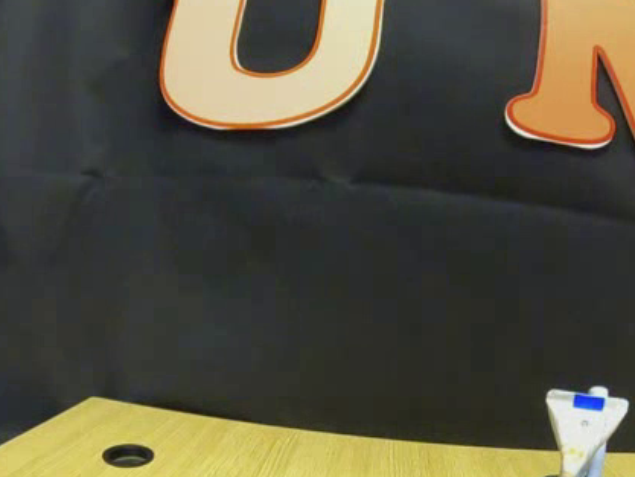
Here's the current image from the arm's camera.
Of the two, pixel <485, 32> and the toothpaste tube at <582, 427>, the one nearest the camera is the toothpaste tube at <582, 427>.
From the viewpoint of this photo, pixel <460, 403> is 53.7 cm away.
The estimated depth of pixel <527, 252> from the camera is 50.7 cm.
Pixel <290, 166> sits 55.9 cm from the camera.
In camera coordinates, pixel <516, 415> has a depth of 52.1 cm.
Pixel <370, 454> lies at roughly 51.2 cm from the camera.
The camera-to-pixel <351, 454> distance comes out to 51.1 cm.
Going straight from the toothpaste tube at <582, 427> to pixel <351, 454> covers 32.7 cm.
